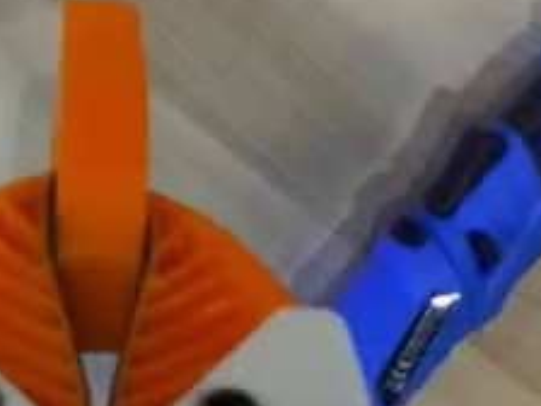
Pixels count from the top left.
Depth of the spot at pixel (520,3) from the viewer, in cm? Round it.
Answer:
34 centimetres
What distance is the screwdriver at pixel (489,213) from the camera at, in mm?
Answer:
333 millimetres
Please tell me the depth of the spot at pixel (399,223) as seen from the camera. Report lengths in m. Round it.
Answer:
0.34 metres
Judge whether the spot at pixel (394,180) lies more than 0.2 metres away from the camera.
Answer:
Yes
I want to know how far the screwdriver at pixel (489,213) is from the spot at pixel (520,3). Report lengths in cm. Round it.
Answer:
8 centimetres
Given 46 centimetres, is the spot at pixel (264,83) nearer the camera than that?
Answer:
Yes
